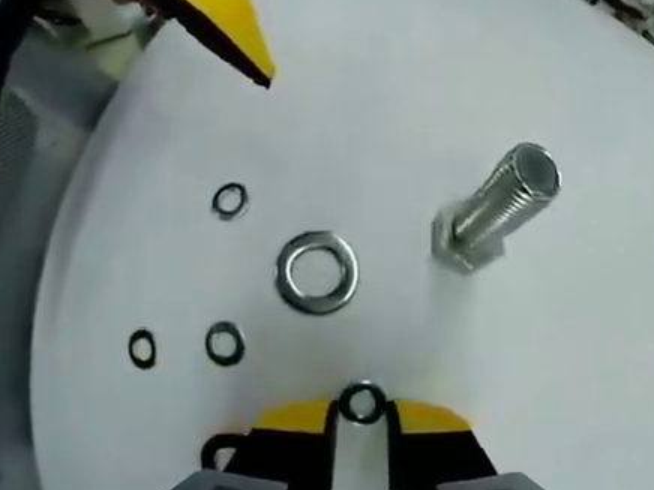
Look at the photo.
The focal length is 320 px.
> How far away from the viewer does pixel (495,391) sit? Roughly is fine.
About 5 inches
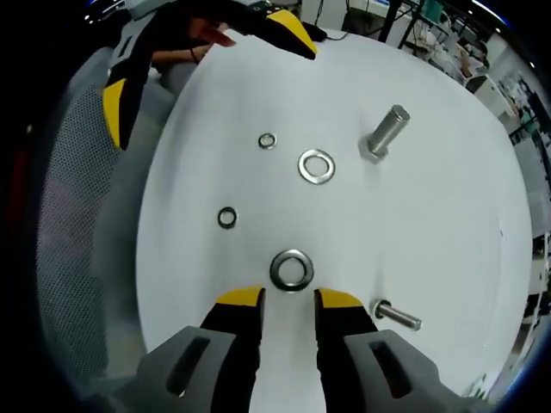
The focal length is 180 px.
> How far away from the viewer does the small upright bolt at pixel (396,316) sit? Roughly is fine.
About 4 inches
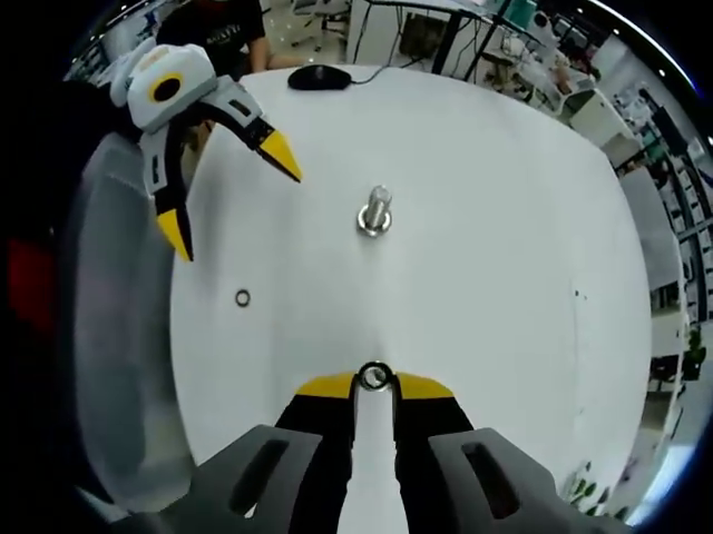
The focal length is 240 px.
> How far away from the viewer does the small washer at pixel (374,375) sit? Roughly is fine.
About 5 inches
